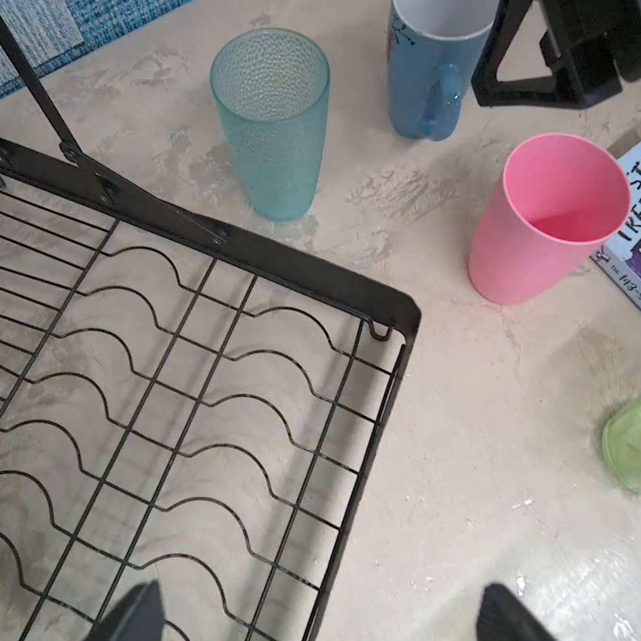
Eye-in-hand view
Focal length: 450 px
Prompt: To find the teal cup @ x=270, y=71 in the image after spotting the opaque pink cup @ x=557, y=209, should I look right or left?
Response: Left.

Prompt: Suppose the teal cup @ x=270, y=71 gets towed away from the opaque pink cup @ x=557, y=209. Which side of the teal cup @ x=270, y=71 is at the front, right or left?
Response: Left.

